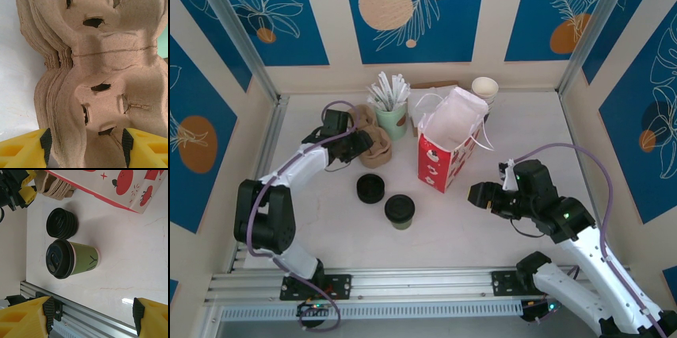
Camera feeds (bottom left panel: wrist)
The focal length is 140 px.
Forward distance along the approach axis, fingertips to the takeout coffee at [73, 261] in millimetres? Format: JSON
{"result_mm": 173}
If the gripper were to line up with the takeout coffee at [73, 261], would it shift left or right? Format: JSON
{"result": "left"}
